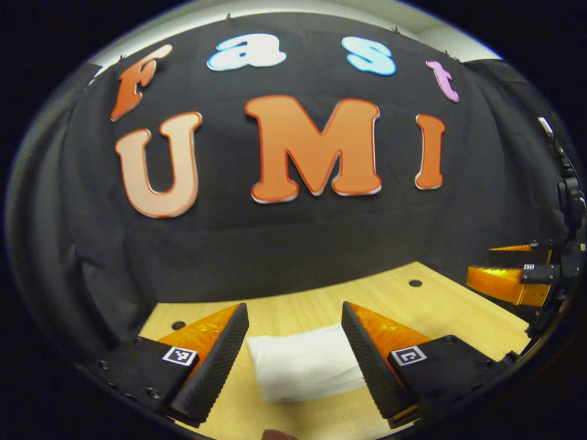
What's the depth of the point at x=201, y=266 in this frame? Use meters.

0.454 m.

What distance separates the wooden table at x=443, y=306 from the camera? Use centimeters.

40.2 cm.

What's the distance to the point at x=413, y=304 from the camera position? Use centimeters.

43.4 cm.

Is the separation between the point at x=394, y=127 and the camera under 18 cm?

Nope.

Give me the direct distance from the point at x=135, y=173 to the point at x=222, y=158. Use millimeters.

220 mm.

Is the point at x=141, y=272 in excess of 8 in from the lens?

Yep.

